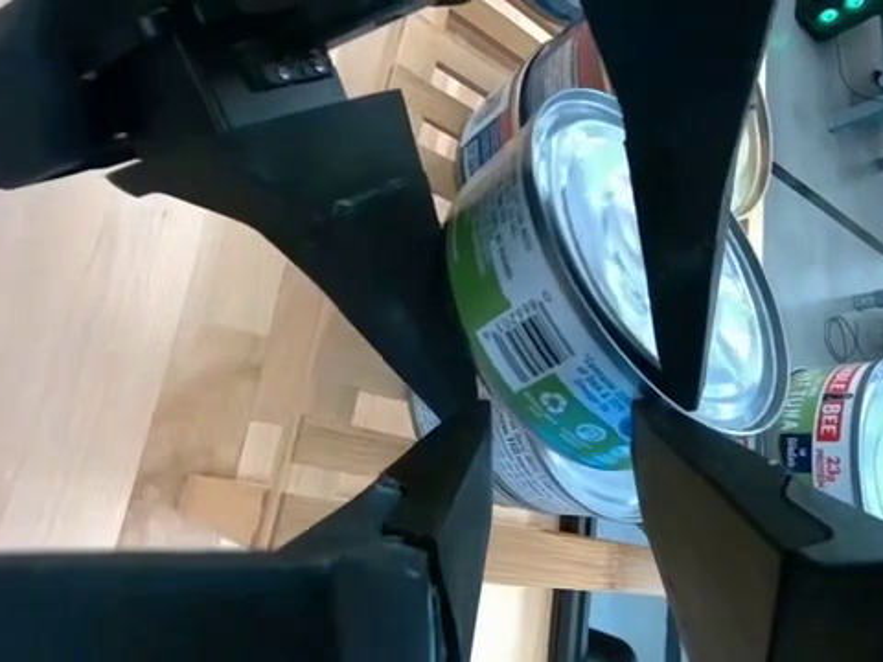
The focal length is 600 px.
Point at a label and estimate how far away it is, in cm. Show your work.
Position in the image: (550, 374)
Edge pixels: (467, 190), (600, 468)
Size in pixels = √((600 - 467)² + (468 - 190)²) = 308 px
Real size ≈ 6.6 cm
Depth = focal length × real size / size in pixels = 600 × 6.6 / 308 = 12.9 cm
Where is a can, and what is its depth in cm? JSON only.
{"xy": [854, 442], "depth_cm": 19.8}
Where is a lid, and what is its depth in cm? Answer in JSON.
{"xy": [580, 157], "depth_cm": 12.5}
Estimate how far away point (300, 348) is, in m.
0.360
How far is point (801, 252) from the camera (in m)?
2.435
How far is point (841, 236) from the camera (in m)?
2.689
